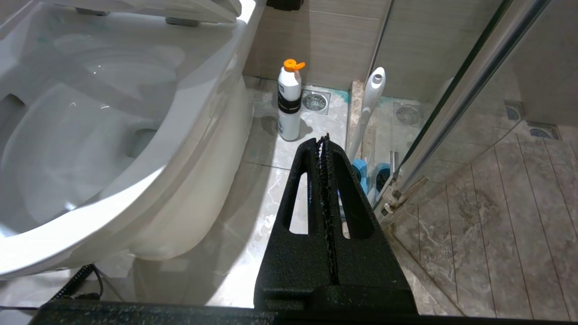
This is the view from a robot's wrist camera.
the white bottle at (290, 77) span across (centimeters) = 6
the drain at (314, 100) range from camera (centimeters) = 101
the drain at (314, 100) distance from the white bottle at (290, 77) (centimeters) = 30
